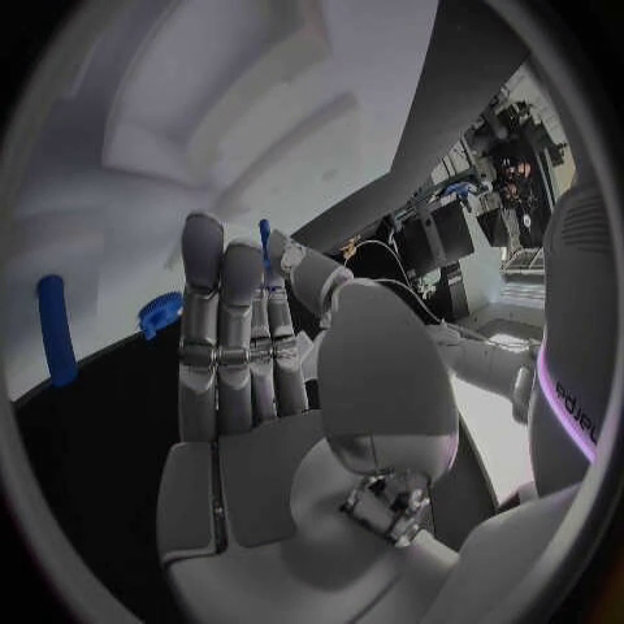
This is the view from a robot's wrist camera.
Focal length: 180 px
Q: I want the one farther from the camera, the spot at pixel [334, 137] or the spot at pixel [329, 203].
[A] the spot at pixel [334, 137] [B] the spot at pixel [329, 203]
A: B
Q: Please tell me the depth of the spot at pixel [242, 147] as seen from the camera.
[A] 25 cm [B] 13 cm [C] 7 cm
A: C
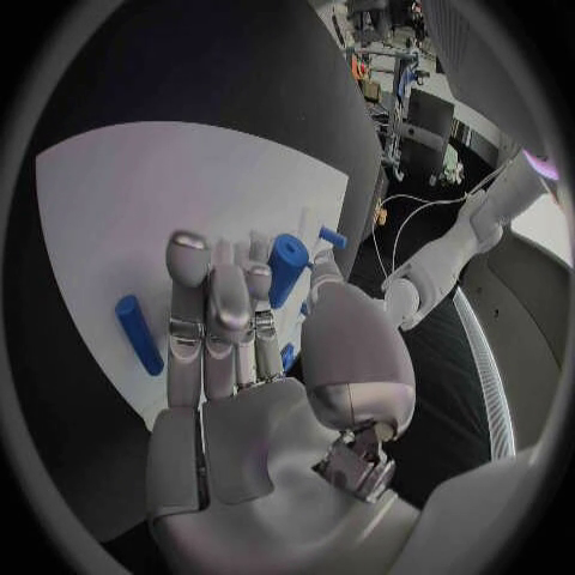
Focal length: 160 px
Q: I want the one farther from the camera, the spot at pixel [421, 285] or the spot at pixel [340, 147].
[A] the spot at pixel [340, 147] [B] the spot at pixel [421, 285]
A: B
Q: Please tell me the depth of the spot at pixel [224, 221] as seen from the camera.
[A] 24 cm [B] 51 cm [C] 5 cm [D] 12 cm
A: D
